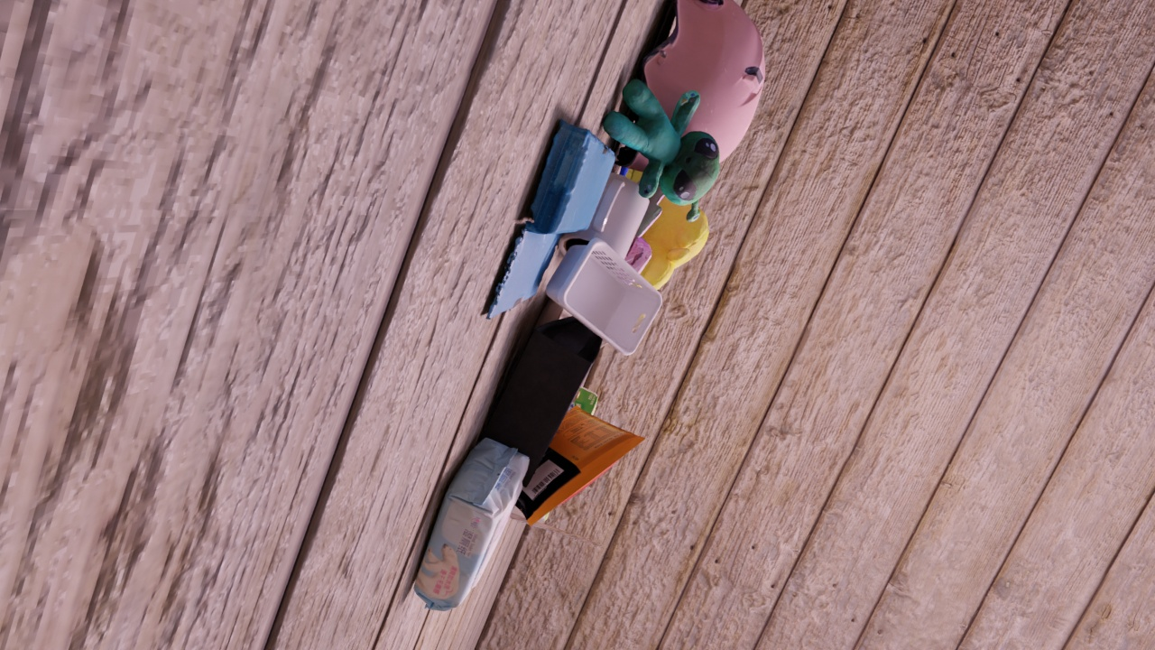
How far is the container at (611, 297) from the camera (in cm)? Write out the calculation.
Opposite edges: (561, 260), (649, 328)
Actual size ≈ 12.0 cm
Size in the image = √((649 - 561)² + (328 - 260)²) = 111 px
Focal length ≈ 830 px
Depth = focal length · actual size / size in the image = 830 · 12.0 / 111 = 89.7 cm
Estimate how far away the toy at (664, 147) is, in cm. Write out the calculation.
Opposite edges: (688, 90), (688, 220)
Actual size ≈ 14.5 cm
Size in the image = 220 - 90 = 130 px
Depth = focal length · actual size / size in the image = 830 · 14.5 / 130 = 92.6 cm
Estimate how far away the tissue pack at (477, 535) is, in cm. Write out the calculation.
Opposite edges: (504, 444), (431, 609)
Actual size ≈ 19.8 cm
Size in the image = √((504 - 431)² + (609 - 444)²) = 180 px
Depth = focal length · actual size / size in the image = 830 · 19.8 / 180 = 91.3 cm
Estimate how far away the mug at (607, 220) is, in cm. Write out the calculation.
Opposite edges: (561, 250), (638, 183)
Actual size ≈ 11.2 cm
Size in the image = √((638 - 561)² + (250 - 183)²) = 102 px
Depth = focal length · actual size / size in the image = 830 · 11.2 / 102 = 91.1 cm
